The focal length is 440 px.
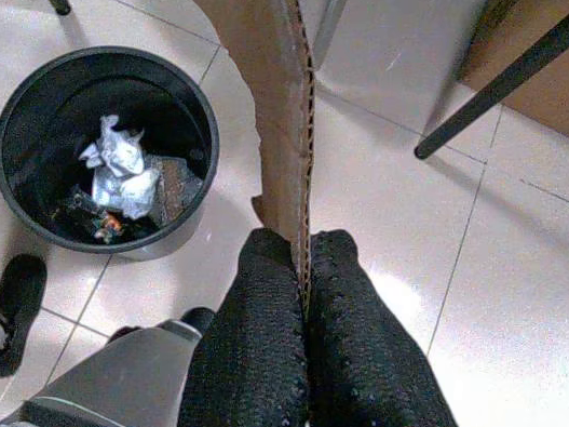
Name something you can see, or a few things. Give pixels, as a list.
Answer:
- brown corrugated cardboard strip [263,79]

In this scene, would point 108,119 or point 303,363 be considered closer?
point 303,363

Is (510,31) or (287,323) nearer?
(287,323)

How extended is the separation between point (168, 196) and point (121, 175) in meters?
0.07

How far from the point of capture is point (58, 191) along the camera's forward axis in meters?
0.58

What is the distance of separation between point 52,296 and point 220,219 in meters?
0.28

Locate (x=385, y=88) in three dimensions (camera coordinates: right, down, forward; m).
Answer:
(0.184, -0.229, 0.811)

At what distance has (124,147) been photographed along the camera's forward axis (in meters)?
0.61

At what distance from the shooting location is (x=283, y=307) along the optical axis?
6.6 centimetres

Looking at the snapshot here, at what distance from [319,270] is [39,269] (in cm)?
69.1

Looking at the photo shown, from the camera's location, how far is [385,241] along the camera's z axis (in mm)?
751

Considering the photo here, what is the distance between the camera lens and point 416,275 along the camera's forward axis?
2.448 feet

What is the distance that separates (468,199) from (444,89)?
0.692ft

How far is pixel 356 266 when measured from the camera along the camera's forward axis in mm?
78

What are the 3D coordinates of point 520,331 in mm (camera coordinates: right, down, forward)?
(394, 197, 751)

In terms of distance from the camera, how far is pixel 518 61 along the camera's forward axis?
21.28 inches

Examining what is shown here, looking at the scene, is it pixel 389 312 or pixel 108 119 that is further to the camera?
pixel 108 119

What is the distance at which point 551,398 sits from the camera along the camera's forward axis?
28.90 inches
